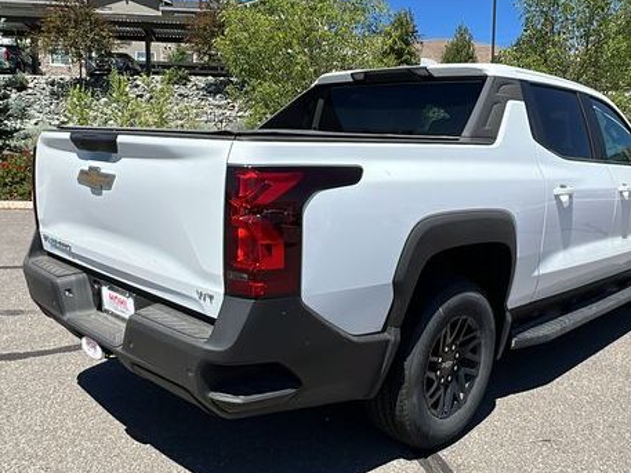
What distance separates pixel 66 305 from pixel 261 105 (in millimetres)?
9946

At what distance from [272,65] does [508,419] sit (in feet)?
32.4

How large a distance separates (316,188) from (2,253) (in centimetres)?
632

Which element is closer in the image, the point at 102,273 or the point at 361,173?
the point at 361,173

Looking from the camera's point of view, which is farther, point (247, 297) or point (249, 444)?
point (249, 444)

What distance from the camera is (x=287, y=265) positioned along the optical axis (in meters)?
2.18

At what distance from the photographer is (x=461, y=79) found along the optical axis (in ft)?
11.8

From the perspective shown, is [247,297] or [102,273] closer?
[247,297]

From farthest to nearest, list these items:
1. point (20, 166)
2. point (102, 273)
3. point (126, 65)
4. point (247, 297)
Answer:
1. point (126, 65)
2. point (20, 166)
3. point (102, 273)
4. point (247, 297)

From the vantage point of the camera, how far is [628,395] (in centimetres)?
367

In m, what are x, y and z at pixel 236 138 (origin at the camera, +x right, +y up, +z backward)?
(-0.29, 0.37, -2.21)

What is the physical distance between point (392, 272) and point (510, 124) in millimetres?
1339

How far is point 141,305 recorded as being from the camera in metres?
2.68

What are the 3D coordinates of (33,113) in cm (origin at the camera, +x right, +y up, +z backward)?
(-909, 397, -1932)

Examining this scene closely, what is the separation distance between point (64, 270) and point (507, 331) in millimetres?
2445

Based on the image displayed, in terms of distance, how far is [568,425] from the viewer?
327 centimetres

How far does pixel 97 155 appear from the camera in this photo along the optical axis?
9.32 feet

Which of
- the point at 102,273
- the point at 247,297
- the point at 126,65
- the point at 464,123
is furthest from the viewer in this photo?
the point at 126,65

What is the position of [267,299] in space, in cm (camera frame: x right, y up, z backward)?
(-18, -23, -215)

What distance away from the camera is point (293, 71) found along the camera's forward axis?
11734mm

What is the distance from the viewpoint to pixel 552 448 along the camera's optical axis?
3017 mm

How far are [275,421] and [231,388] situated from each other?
118 centimetres

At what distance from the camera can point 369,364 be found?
2.50 m
